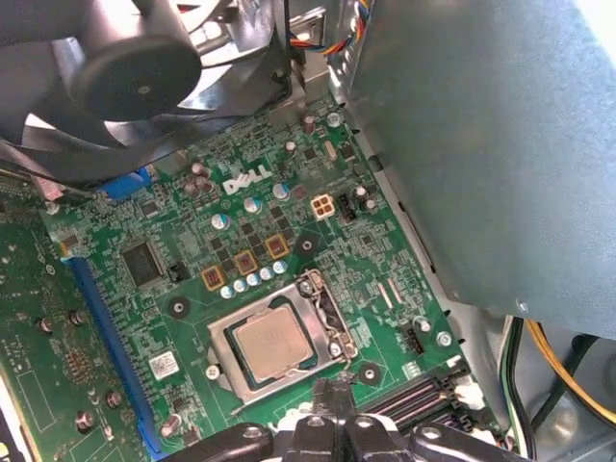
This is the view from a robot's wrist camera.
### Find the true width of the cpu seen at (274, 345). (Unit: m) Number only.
0.032

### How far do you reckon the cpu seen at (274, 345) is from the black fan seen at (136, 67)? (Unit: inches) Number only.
5.6

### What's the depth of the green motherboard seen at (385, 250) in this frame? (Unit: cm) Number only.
20.7

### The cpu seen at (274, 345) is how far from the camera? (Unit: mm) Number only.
195

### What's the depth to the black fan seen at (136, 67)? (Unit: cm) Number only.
10.1

